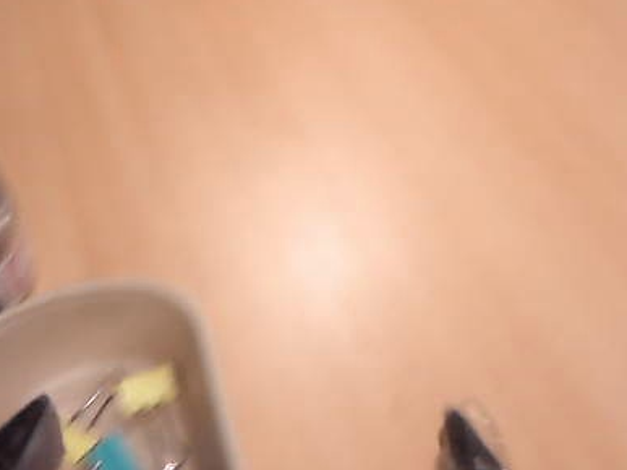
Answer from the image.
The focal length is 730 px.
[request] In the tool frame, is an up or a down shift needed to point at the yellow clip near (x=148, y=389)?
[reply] Down
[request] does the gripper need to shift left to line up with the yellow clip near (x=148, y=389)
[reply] Yes
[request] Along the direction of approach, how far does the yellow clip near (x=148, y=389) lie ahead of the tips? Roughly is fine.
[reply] 0.18 meters
